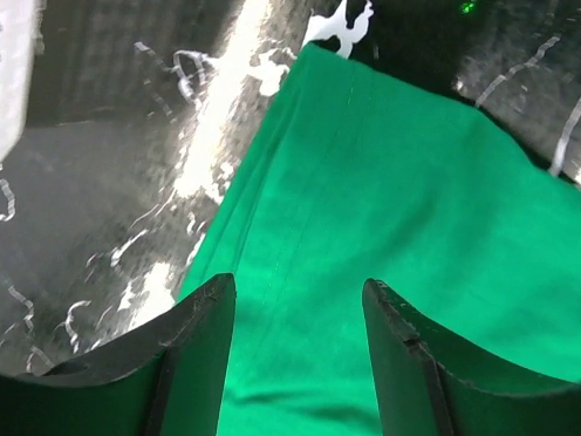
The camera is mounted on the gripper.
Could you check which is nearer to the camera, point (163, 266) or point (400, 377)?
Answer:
point (400, 377)
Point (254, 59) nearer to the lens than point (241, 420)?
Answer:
yes
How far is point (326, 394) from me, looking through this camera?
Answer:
~21.3 centimeters
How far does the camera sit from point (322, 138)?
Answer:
~15.4 centimeters
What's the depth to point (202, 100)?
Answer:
~15.6 centimeters
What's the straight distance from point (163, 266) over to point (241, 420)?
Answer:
~9.6 centimeters
